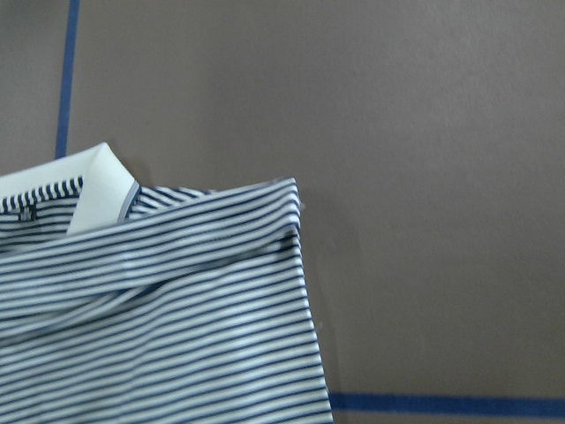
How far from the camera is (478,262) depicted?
22.4cm

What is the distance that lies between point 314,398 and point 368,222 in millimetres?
104

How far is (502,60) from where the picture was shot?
0.24 metres

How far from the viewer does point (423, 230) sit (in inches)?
9.24

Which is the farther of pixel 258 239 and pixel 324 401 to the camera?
pixel 258 239

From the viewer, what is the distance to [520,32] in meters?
0.24

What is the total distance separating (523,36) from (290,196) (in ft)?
0.55

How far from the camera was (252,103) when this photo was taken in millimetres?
277

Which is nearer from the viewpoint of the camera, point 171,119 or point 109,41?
point 171,119

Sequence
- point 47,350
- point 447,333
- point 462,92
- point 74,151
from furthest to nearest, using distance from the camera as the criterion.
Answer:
1. point 74,151
2. point 47,350
3. point 462,92
4. point 447,333

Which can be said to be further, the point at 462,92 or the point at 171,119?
the point at 171,119

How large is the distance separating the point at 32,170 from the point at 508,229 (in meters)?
0.32

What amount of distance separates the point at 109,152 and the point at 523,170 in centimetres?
26.5

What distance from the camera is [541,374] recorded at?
0.678 ft

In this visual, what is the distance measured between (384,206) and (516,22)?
13.7 cm

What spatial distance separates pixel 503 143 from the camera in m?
0.23

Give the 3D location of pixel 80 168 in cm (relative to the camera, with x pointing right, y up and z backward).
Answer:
(-14.5, 3.0, -29.2)

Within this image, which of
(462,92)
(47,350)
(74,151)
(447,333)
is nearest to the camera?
(447,333)

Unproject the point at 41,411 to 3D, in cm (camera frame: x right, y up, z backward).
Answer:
(-15.7, -13.0, -26.3)

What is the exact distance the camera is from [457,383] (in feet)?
0.71

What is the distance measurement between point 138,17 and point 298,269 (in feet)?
0.77

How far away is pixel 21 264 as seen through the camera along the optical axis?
0.28 meters

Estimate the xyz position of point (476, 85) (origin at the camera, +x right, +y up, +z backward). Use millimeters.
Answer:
(115, 75, -243)
